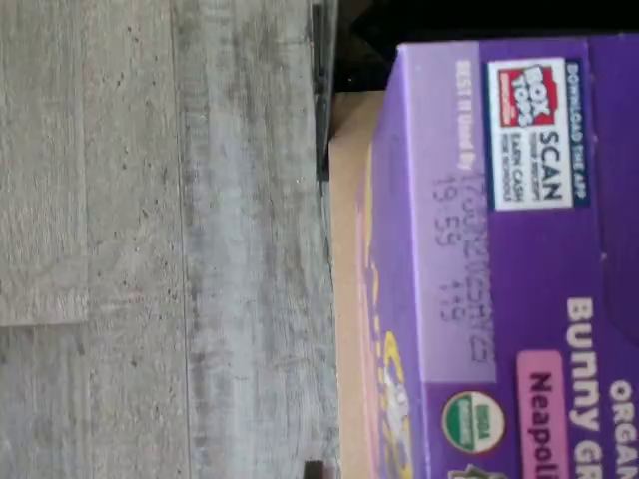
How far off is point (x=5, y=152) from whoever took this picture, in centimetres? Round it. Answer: 37 centimetres.
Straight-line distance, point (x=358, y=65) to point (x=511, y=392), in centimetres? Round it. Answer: 22 centimetres.
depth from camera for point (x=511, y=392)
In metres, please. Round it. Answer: 0.10 metres.
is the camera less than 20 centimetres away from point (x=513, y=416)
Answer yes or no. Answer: Yes.
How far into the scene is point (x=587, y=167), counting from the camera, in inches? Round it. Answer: 4 inches.
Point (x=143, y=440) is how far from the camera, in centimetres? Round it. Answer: 36 centimetres.
